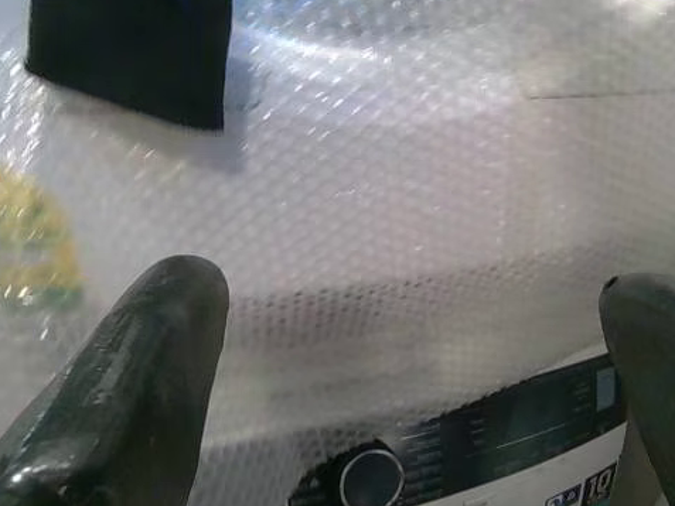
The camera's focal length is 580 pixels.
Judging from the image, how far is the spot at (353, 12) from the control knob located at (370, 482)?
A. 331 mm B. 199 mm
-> A.
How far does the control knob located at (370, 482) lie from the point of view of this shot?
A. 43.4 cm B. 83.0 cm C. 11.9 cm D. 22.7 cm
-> A.
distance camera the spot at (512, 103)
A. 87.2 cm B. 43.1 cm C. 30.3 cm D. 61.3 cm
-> C.
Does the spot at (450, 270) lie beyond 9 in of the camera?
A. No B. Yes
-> B.
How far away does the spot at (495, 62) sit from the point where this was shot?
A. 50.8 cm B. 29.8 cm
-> B.
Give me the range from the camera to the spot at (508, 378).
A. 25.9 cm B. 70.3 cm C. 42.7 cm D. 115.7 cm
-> C.
